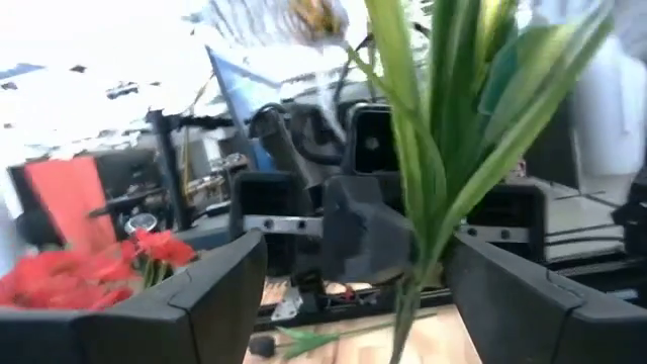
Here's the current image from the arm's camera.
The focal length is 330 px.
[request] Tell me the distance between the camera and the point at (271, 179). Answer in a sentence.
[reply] The point at (271, 179) is at a depth of 7.7 inches.
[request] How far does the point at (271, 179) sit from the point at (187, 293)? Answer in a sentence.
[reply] The straight-line distance between the point at (187, 293) and the point at (271, 179) is 5.3 inches.
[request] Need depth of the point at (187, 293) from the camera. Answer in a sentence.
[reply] The image puts the point at (187, 293) at a depth of 2.5 inches.
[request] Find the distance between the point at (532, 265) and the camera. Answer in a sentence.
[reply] The range from the camera to the point at (532, 265) is 3.0 inches.
